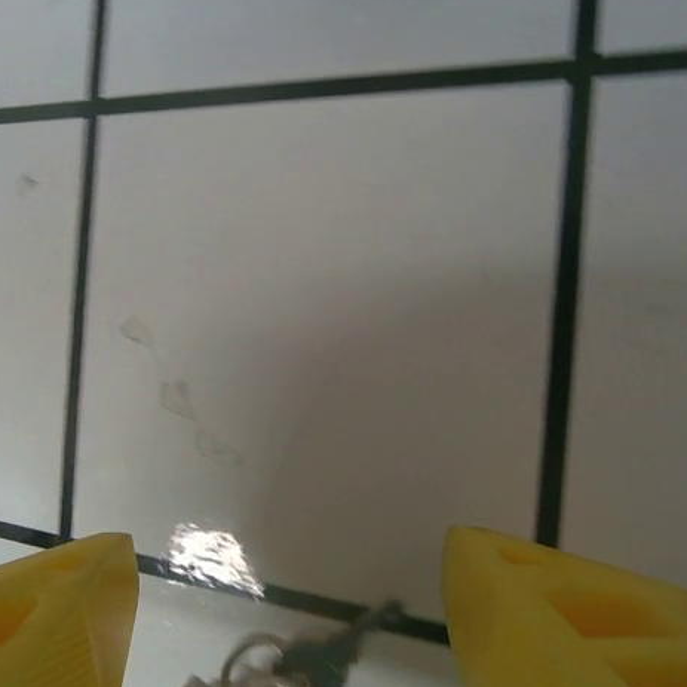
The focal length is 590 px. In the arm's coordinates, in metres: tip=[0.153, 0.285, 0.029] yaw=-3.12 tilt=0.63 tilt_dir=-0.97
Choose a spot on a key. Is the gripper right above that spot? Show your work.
Key: at (321, 664)
Where the gripper would land: (327, 528)
Offset right in the picture ≈ -0.003 m
Offset up in the picture ≈ -0.026 m
Picture right, in the arm's axes = (cos(yaw), sin(yaw)) = (cos(-3.12), sin(-3.12)) = (-1.000, -0.022)
Picture up, in the arm's axes = (-sin(yaw), cos(yaw)) = (0.022, -1.000)
Move = offset right × picture right + offset up × picture up = -0.003 × (-1.000, -0.022) + (-0.026) × (0.022, -1.000) = (0.002, 0.026) m
New position = tip + move = (0.153, 0.285) + (0.002, 0.026) = (0.155, 0.311) m
Length of the move = √(0.002² + 0.026²) = 0.026 m
Lined up (within 0.02 m)? 0.026 ≥ 0.02, so no
